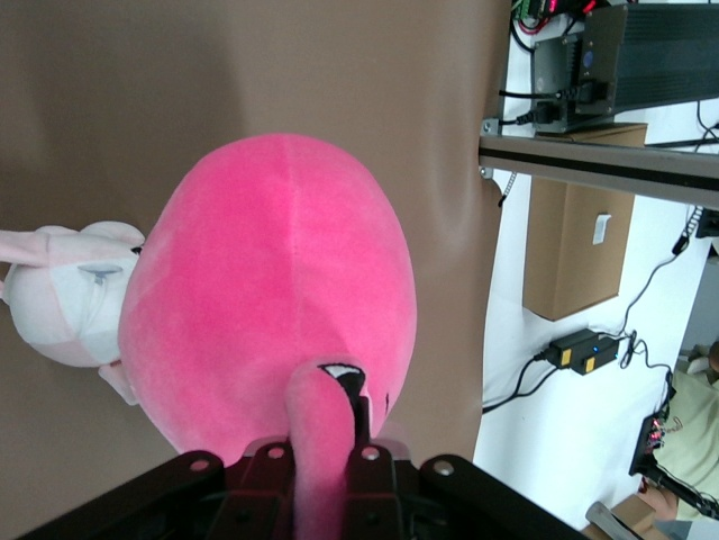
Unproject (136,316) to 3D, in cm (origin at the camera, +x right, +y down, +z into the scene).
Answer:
(-9.0, 1.7, 17.1)

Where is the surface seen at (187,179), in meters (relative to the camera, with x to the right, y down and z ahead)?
(-0.079, -0.043, 0.196)

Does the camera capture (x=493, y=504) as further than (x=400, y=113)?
No

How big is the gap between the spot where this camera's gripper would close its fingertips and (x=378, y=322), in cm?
4.7

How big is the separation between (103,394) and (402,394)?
16.27 inches

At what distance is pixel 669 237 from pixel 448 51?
2.287 feet

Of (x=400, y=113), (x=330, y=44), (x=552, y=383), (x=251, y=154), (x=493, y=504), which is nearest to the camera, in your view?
(x=493, y=504)

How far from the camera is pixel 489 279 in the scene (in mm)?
696

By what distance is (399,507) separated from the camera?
0.298 ft

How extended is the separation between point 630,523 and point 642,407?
400mm

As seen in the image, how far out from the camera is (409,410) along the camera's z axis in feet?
2.330

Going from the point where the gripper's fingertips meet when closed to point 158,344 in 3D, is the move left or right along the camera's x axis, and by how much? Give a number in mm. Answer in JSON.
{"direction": "left", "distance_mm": 66}

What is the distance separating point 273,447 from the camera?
0.121 metres

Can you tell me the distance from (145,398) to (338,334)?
0.265 ft

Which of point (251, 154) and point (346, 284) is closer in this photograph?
point (346, 284)

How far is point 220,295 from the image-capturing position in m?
0.160

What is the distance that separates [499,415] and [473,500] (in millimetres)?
813

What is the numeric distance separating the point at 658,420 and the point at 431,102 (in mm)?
1150

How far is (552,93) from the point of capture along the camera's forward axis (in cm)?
59.0

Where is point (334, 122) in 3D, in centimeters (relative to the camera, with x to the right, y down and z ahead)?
(-3.3, -17.5, 49.8)

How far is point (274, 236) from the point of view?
0.167 m

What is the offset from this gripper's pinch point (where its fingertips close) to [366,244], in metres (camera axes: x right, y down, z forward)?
(0.012, -0.074, 0.013)

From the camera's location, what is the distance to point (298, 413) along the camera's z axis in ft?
0.398

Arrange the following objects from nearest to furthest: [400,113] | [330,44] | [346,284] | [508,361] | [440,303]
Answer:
[346,284] → [330,44] → [400,113] → [440,303] → [508,361]

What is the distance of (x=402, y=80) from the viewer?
518mm

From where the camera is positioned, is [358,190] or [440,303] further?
[440,303]

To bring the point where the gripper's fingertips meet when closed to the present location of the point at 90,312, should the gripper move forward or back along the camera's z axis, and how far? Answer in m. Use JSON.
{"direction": "forward", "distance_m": 0.143}
